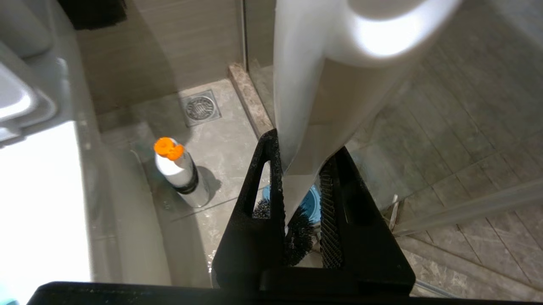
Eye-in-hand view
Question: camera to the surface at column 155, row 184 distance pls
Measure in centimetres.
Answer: 68.4cm

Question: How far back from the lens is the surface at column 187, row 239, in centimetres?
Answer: 63.7cm

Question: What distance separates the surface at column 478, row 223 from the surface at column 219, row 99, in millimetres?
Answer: 769mm

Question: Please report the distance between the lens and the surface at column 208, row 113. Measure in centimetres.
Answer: 78.3cm

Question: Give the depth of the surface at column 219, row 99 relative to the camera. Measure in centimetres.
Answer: 80.4cm

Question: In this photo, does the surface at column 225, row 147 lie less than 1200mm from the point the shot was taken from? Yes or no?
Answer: Yes

